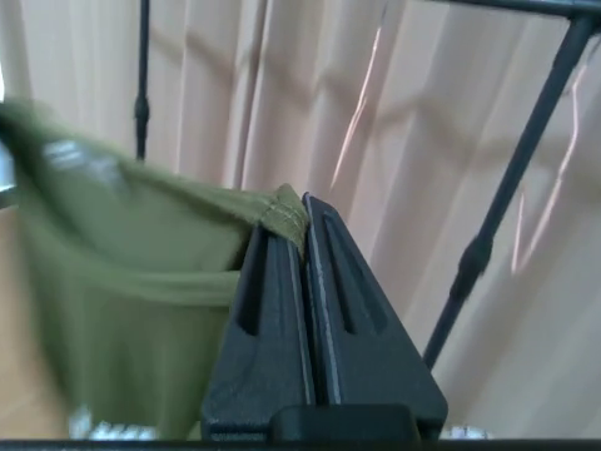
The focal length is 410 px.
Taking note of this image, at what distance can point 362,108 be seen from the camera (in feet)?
2.51

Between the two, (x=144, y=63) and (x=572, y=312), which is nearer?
(x=572, y=312)

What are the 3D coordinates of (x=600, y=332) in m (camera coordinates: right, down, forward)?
(0.514, 0.185, 0.740)

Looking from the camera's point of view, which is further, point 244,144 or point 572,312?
point 244,144

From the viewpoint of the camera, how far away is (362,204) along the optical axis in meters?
0.86

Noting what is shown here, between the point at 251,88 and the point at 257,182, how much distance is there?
21.0cm

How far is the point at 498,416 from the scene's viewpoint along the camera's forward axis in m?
0.89

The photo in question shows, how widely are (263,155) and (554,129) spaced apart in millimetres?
537

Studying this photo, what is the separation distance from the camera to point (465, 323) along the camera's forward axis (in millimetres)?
850

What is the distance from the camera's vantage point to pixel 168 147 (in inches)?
43.32

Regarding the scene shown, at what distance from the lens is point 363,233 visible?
0.89 metres

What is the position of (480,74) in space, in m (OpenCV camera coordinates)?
(0.283, -0.239, 0.668)

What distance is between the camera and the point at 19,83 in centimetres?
125.8

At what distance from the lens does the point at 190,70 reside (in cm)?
90.4

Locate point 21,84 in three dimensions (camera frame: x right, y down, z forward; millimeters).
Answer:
(-916, -464, 1258)

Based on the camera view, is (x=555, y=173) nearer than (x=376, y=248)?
Yes

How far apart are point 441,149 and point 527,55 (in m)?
0.19

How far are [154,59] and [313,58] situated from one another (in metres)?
0.44

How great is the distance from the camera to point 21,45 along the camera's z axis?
1.18 m

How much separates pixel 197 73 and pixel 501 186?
2.161ft

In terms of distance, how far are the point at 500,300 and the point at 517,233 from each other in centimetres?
14.0
